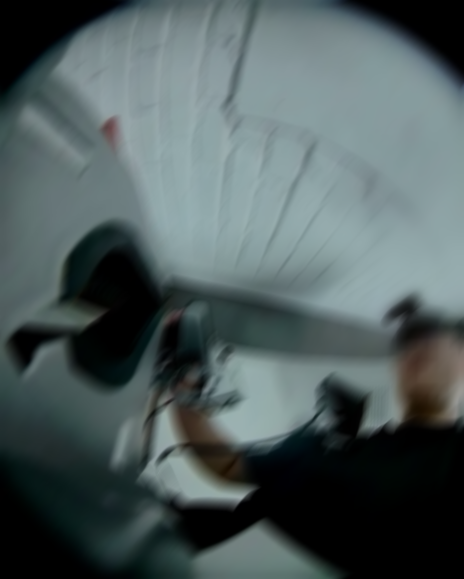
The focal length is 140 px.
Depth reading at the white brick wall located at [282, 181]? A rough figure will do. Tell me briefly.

20 centimetres or so.

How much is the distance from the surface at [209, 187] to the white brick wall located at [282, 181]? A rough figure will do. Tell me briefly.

They're about 14 centimetres apart.

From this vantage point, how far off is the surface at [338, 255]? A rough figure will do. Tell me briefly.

The depth is 30 centimetres.

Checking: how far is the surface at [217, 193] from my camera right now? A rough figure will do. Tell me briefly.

24 centimetres or so.

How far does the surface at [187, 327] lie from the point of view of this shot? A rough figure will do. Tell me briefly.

About 14 centimetres.

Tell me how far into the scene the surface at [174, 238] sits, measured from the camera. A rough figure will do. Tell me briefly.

37 centimetres, roughly.

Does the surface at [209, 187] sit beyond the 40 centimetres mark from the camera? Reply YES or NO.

NO.

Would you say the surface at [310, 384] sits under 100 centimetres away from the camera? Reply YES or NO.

NO.

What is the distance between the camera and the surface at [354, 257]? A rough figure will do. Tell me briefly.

It's about 29 centimetres away.

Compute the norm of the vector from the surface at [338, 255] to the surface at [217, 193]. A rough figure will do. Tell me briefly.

Just about 33 centimetres.

